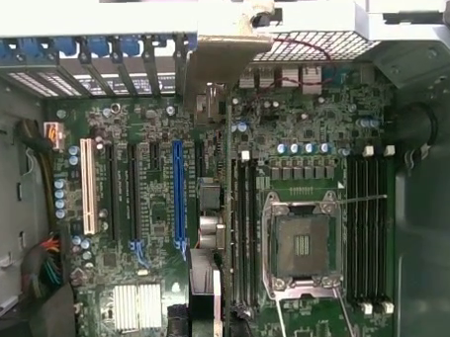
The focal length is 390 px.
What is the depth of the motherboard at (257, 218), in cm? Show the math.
True size: about 31.6 cm
Opposite edges: (59, 223), (393, 215)
Size in pixels = sqrt((393 - 59)^2 + (223 - 215)^2) = 334 px
Depth = focal length * true size / size in pixels = 390 * 31.6 / 334 = 36.9 cm
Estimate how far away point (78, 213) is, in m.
0.361
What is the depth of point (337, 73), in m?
0.354
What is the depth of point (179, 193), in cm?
36.3
